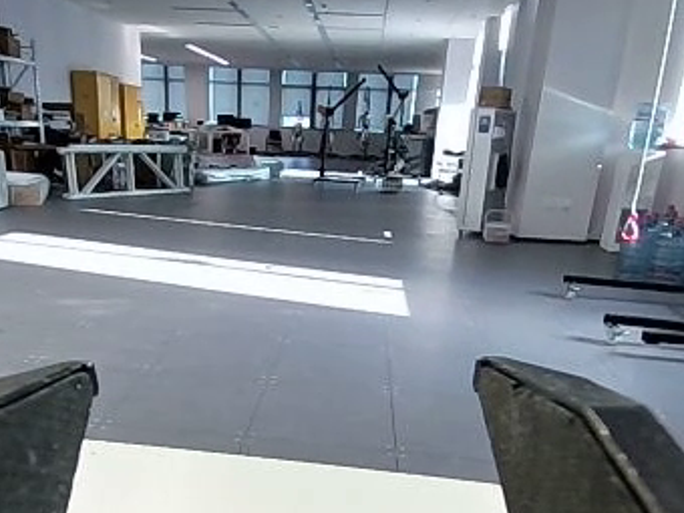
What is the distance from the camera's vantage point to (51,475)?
0.079m

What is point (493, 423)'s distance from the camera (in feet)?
0.312

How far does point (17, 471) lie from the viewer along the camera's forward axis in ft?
0.229

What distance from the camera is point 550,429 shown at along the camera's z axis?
0.075 m

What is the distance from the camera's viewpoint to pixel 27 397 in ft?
0.241

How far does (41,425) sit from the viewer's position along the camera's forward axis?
77mm

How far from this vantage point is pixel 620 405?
0.237 feet

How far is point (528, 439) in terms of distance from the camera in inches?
3.21
